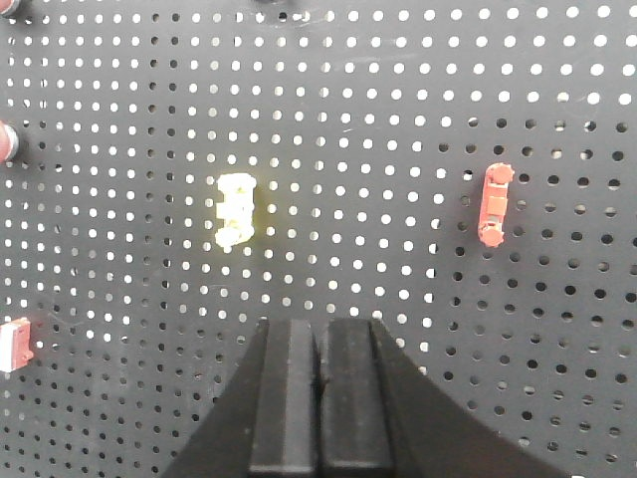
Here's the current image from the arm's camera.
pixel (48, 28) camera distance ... 38 centimeters
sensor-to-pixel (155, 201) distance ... 37 centimeters
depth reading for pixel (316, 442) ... 8 centimeters
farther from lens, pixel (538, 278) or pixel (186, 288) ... Pixel (186, 288)
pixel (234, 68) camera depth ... 34 centimeters
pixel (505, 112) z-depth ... 29 centimeters
